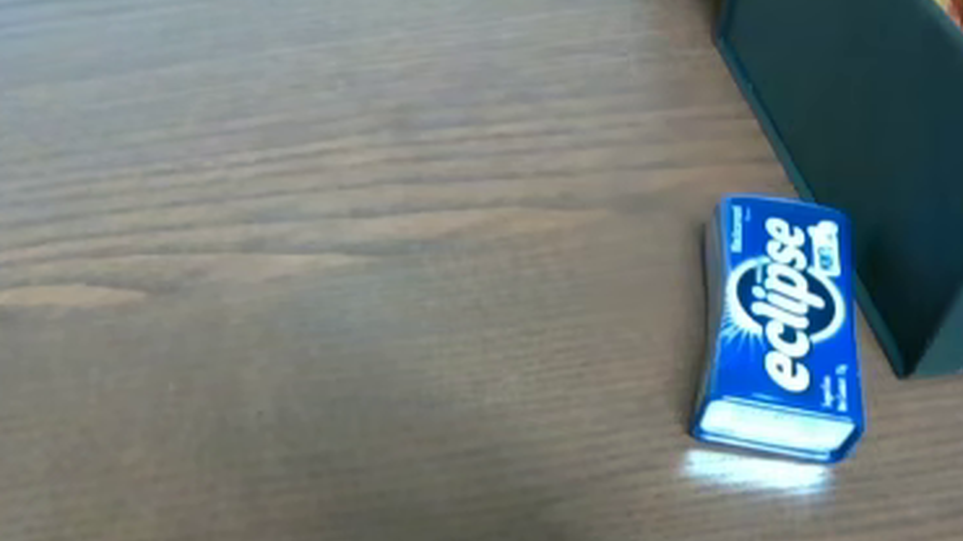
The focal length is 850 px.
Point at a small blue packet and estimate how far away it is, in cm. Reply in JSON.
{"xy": [779, 404], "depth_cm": 21.0}
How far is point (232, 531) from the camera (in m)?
0.22
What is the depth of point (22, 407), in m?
0.25
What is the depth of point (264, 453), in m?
0.24
